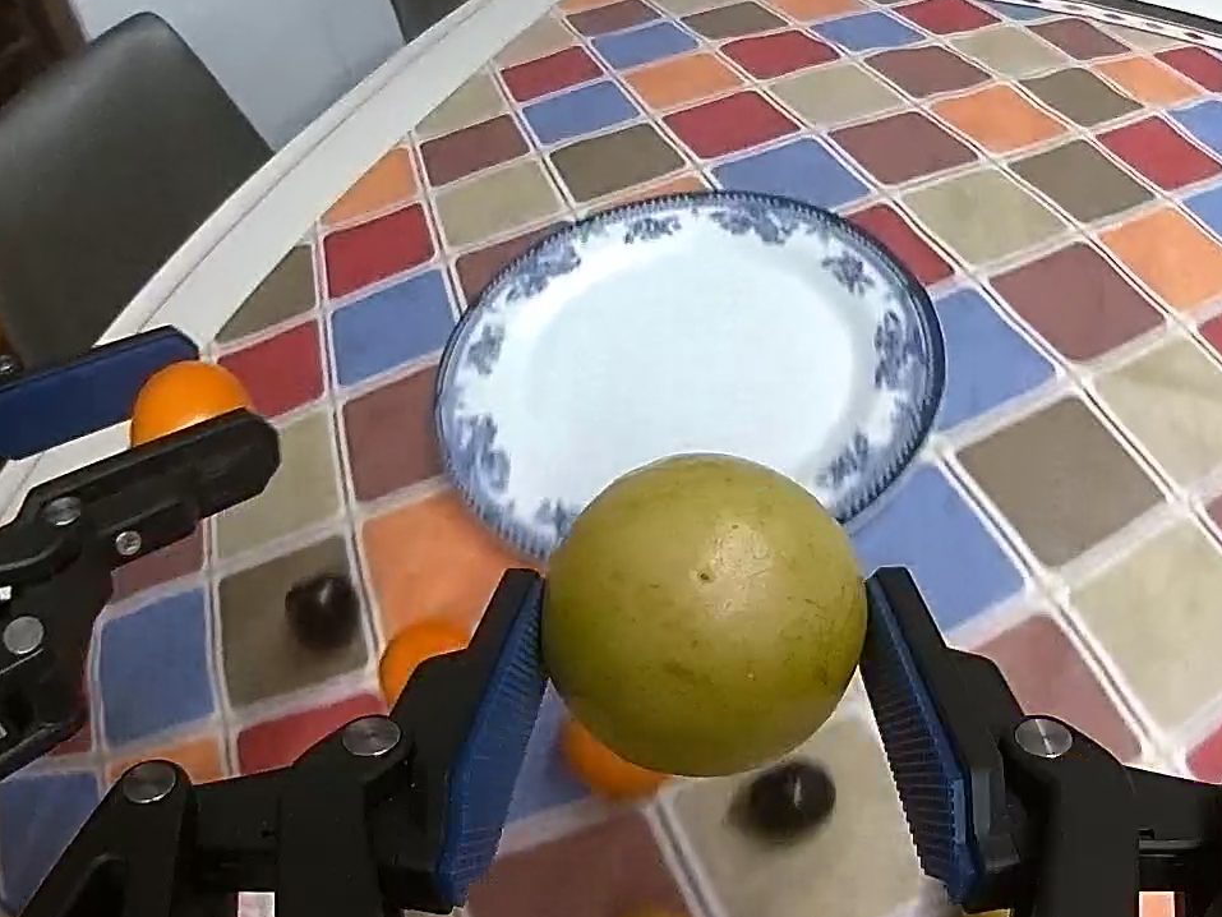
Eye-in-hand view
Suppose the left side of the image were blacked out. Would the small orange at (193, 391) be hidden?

yes

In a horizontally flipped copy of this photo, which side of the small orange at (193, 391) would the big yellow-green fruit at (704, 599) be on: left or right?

left

